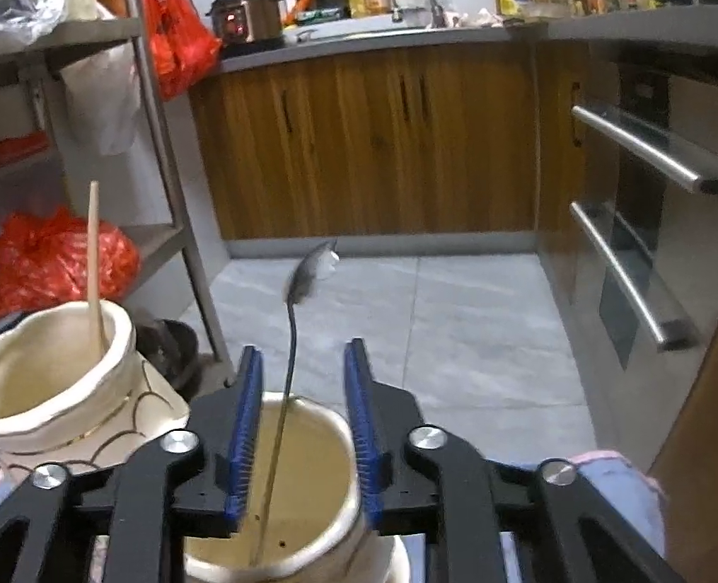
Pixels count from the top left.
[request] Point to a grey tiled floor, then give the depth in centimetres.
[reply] <447, 335>, 119.5 cm
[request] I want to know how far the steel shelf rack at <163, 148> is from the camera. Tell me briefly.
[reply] Roughly 73.8 cm from the viewpoint.
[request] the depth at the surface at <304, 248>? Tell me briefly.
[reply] Looks like 164.5 cm.
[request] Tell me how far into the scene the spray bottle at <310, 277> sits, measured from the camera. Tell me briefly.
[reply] No spray bottle in view, so I can't say.
